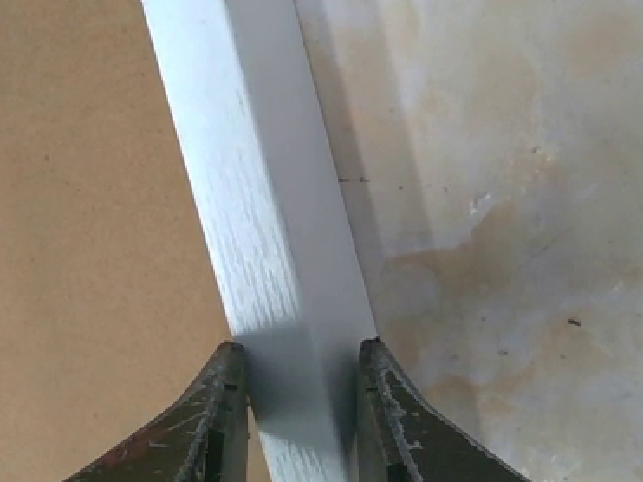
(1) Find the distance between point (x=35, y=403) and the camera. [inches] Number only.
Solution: 7.7
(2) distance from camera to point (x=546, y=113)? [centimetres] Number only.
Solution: 13.5
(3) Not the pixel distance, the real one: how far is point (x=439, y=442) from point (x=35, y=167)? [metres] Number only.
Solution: 0.128
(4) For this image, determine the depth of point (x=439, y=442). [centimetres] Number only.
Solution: 9.3
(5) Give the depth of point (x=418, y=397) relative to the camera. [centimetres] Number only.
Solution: 11.2
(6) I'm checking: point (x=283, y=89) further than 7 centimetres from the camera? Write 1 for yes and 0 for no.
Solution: 1
